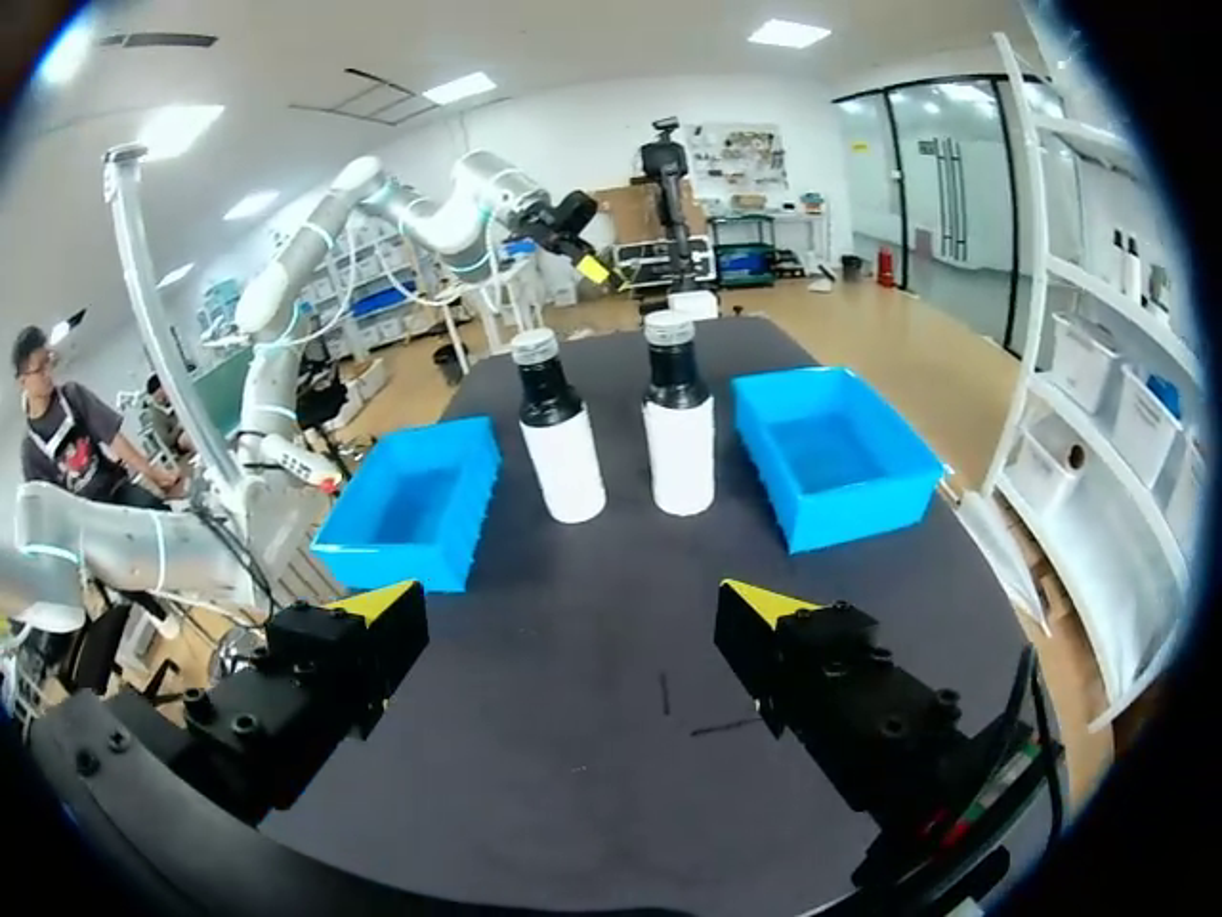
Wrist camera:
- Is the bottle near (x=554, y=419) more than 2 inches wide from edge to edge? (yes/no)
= yes
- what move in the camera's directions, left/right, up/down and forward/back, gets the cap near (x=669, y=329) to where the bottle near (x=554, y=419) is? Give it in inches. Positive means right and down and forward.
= -3.7, +2.7, +1.8
